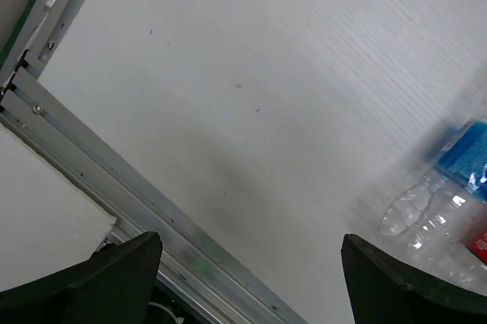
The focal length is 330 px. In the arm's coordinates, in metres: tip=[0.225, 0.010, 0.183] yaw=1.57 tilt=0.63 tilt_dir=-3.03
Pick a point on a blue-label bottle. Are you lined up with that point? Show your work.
Blue-label bottle: at (480, 171)
Spot straight below the gripper: (272, 173)
Offset right in the picture ≈ 0.157 m
Offset up in the picture ≈ 0.015 m
Picture right, in the arm's axes = (cos(yaw), sin(yaw)) = (cos(1.57), sin(1.57)) = (0.001, 1.000)
Picture up, in the arm's axes = (-sin(yaw), cos(yaw)) = (-1.000, 0.001)
Move = offset right · picture right + offset up · picture up = 0.157 · (0.001, 1.000) + 0.015 · (-1.000, 0.001) = (-0.015, 0.157) m
Goal = tip + move = (0.225, 0.010) + (-0.015, 0.157) = (0.210, 0.167) m
Length of the move = √((-0.015)² + 0.157²) = 0.158 m
Lined up (within 0.02 m)? 0.158 ≥ 0.02, so no
